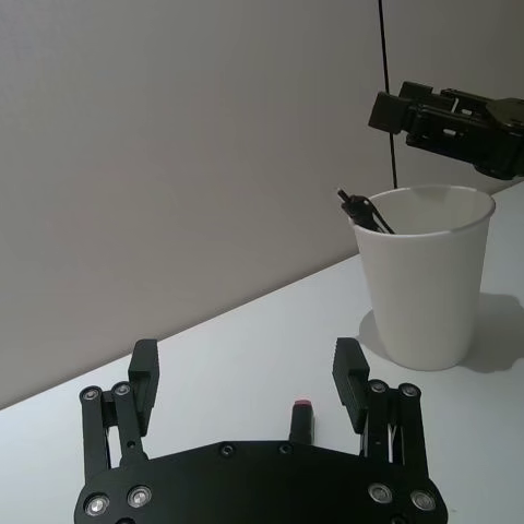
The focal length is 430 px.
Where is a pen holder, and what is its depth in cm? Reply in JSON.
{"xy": [426, 280], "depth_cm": 26.1}
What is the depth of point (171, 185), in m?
0.384
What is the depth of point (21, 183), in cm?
33.5
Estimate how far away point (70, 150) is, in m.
0.342
